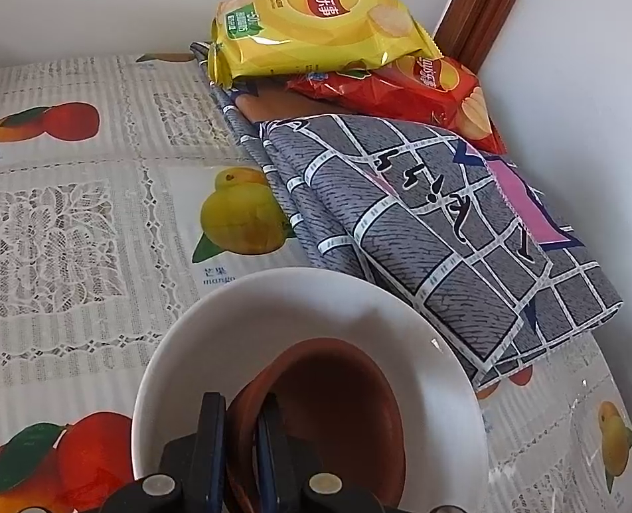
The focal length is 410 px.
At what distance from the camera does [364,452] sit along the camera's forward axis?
0.129m

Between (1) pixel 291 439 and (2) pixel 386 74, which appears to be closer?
(1) pixel 291 439

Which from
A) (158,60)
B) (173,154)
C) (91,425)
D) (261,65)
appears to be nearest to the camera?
(91,425)

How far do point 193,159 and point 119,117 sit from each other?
7.3cm

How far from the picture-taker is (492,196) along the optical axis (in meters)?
0.296

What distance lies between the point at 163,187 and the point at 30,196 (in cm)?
7.9

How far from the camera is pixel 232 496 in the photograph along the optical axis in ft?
0.307

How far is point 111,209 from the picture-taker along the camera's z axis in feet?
0.660

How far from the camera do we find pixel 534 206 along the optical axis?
316mm

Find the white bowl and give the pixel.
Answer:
[298,304]

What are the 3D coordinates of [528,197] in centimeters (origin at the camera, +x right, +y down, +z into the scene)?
(18.6, -5.4, 31.8)

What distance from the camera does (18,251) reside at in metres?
0.167

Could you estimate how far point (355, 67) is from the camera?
30.5 cm

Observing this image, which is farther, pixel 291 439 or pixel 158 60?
pixel 158 60

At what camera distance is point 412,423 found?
0.148 metres

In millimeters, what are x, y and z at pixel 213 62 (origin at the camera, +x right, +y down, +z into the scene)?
(-72, -153, 286)

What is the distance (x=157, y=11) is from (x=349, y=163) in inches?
10.86

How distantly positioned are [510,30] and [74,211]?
564 mm
